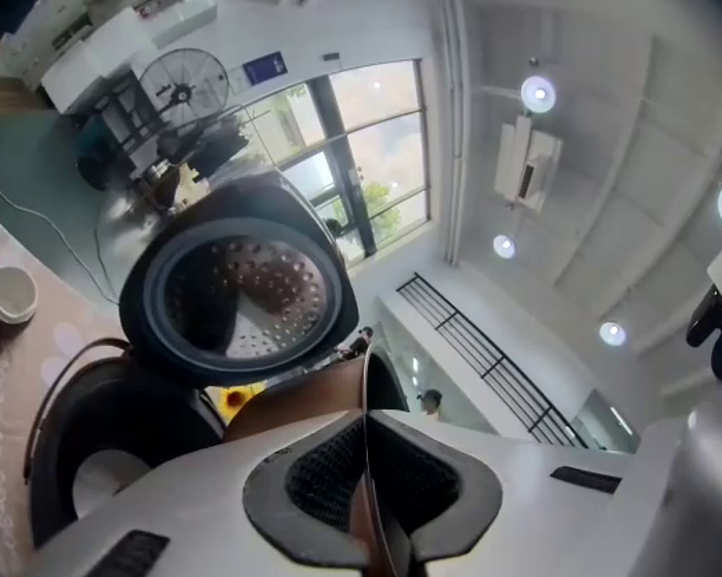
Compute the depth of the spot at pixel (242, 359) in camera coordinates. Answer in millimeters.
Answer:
about 260mm
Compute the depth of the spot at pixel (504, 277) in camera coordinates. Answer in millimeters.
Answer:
about 4934mm
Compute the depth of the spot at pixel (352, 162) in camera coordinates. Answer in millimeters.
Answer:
about 3202mm
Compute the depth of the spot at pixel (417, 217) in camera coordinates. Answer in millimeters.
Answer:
about 4890mm
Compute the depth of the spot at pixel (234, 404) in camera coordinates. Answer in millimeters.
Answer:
about 404mm
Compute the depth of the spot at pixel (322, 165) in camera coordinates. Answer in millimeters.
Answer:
about 3012mm
